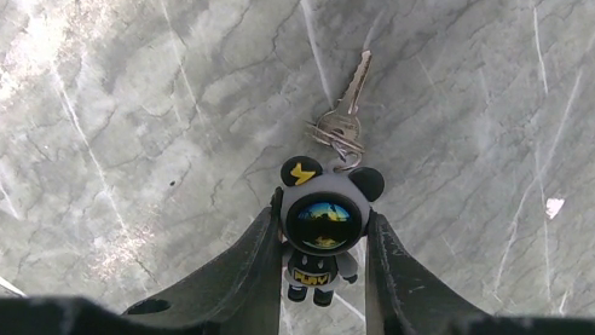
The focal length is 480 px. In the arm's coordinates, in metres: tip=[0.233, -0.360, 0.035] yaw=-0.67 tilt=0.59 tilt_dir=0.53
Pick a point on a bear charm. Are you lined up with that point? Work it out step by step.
Bear charm: at (322, 236)
Spot straight below the gripper: (330, 222)
Offset right in the image ≈ -0.005 m
Offset up in the image ≈ 0.003 m
Image right, in the arm's axes = (cos(yaw), sin(yaw)) = (cos(-0.67), sin(-0.67)) = (0.784, -0.621)
Image up, in the arm's axes = (-sin(yaw), cos(yaw)) = (0.621, 0.784)
Move = offset right * image right + offset up * image up = -0.005 * (0.784, -0.621) + 0.003 * (0.621, 0.784) = (-0.002, 0.005) m
New position = tip + move = (0.233, -0.360) + (-0.002, 0.005) = (0.231, -0.355) m
Length of the move = sqrt((-0.002)^2 + 0.005^2) = 0.005 m
Lined up (within 0.02 m)? 0.005 < 0.02, so yes
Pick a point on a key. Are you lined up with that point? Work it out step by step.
Key: at (348, 100)
Spot straight below the gripper: (330, 222)
Offset right in the image ≈ 0.010 m
Offset up in the image ≈ 0.035 m
Image right, in the arm's axes = (cos(yaw), sin(yaw)) = (cos(-0.67), sin(-0.67)) = (0.784, -0.621)
Image up, in the arm's axes = (-sin(yaw), cos(yaw)) = (0.621, 0.784)
Move = offset right * image right + offset up * image up = 0.010 * (0.784, -0.621) + 0.035 * (0.621, 0.784) = (0.030, 0.021) m
New position = tip + move = (0.233, -0.360) + (0.030, 0.021) = (0.263, -0.339) m
Length of the move = sqrt(0.030^2 + 0.021^2) = 0.037 m
Lined up (within 0.02 m)? 0.037 >= 0.02, so no
